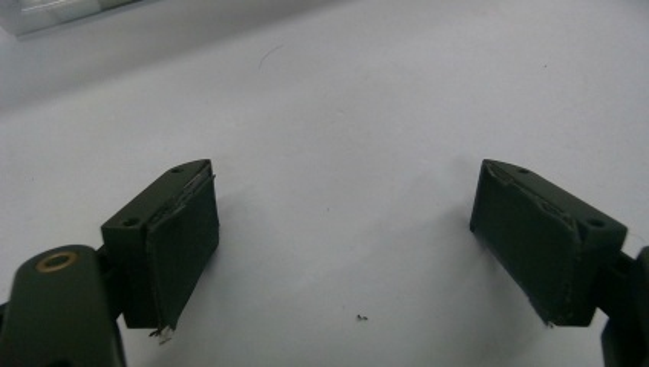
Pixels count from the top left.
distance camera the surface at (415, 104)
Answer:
12.7 centimeters
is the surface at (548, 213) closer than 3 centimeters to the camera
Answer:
no
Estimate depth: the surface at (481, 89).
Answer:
13.1 centimeters
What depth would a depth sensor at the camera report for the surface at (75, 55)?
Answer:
13.7 centimeters
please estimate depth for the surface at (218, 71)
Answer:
13.3 centimeters
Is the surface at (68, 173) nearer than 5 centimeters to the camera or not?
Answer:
no
